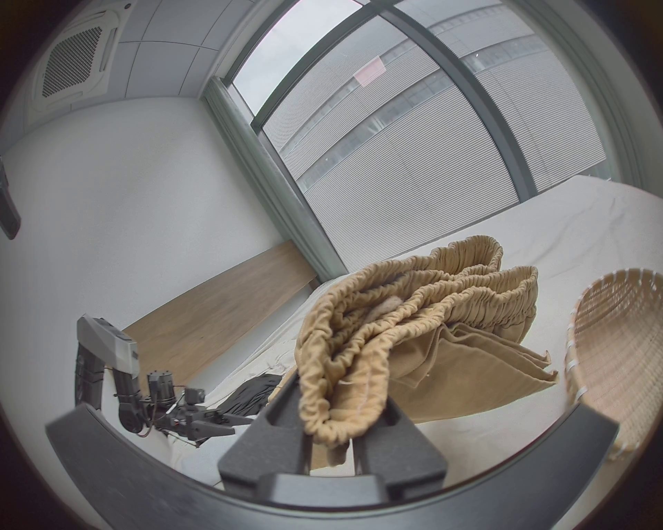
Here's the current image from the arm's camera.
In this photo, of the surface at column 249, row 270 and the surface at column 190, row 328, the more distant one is the surface at column 249, row 270.
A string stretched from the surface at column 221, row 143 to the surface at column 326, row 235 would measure 1.34 m.
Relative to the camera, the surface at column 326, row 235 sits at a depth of 1.48 m.
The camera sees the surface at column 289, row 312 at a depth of 1.28 m.
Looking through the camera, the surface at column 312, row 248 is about 1.41 m away.
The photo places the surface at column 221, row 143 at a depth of 1.30 m.
